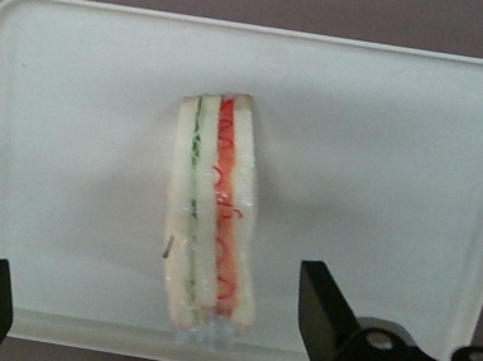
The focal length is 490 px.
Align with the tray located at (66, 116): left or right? left
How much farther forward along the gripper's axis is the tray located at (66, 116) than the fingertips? 7.6 inches
